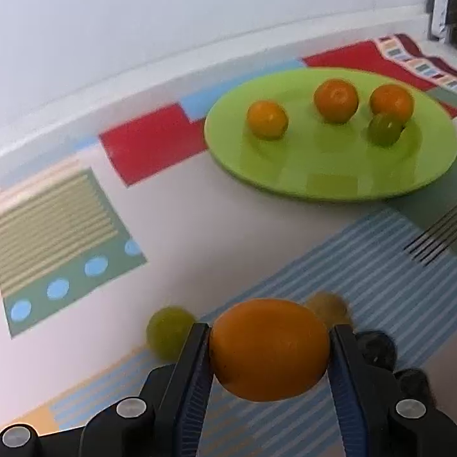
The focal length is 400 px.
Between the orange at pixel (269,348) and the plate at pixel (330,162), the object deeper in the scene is the plate.
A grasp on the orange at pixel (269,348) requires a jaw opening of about 3.3 centimeters.
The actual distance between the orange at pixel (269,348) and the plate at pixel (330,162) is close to 22.1 centimeters.
